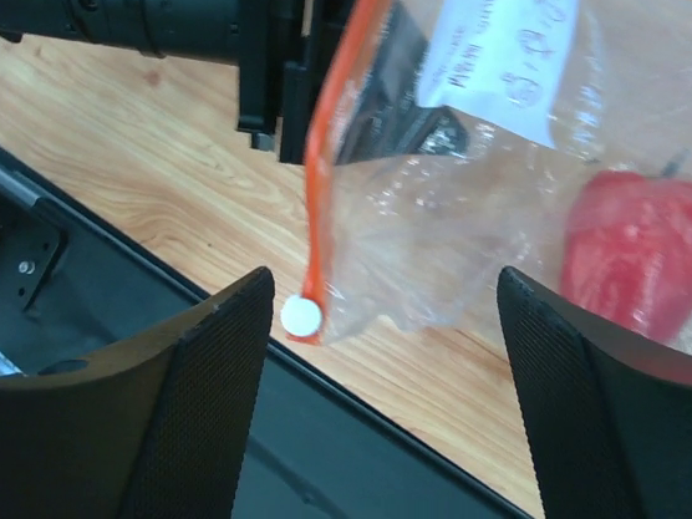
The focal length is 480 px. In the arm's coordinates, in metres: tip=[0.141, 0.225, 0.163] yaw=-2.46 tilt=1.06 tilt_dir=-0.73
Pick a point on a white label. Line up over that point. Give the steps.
White label: at (495, 61)
Spot straight below the gripper: (456, 293)
Gap right in the picture ≈ 0.036 m
Gap up in the picture ≈ 0.076 m
Picture right, in the arm's axes = (cos(yaw), sin(yaw)) = (cos(-2.46), sin(-2.46)) = (-0.777, -0.630)
Picture up, in the arm's axes = (-sin(yaw), cos(yaw)) = (0.630, -0.777)
Move = gap right × picture right + gap up × picture up = 0.036 × (-0.777, -0.630) + 0.076 × (0.630, -0.777) = (0.020, -0.082) m
Goal = tip + move = (0.141, 0.225) + (0.020, -0.082) = (0.161, 0.143) m
Distance to move = √(0.020² + (-0.082)²) = 0.084 m
Lined up before moving (within 0.02 m)? 0.084 ≥ 0.02, so no
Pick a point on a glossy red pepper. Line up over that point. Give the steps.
Glossy red pepper: at (650, 242)
Spot straight below the gripper: (456, 293)
Gap right in the picture ≈ 0.098 m
Gap up in the picture ≈ 0.022 m
Picture right, in the arm's axes = (cos(yaw), sin(yaw)) = (cos(-2.46), sin(-2.46)) = (-0.777, -0.630)
Picture up, in the arm's axes = (-sin(yaw), cos(yaw)) = (0.630, -0.777)
Move = gap right × picture right + gap up × picture up = 0.098 × (-0.777, -0.630) + 0.022 × (0.630, -0.777) = (-0.062, -0.079) m
Goal = tip + move = (0.141, 0.225) + (-0.062, -0.079) = (0.079, 0.146) m
Distance to move = √((-0.062)² + (-0.079)²) = 0.100 m
Lined up before moving (within 0.02 m)? 0.100 ≥ 0.02, so no
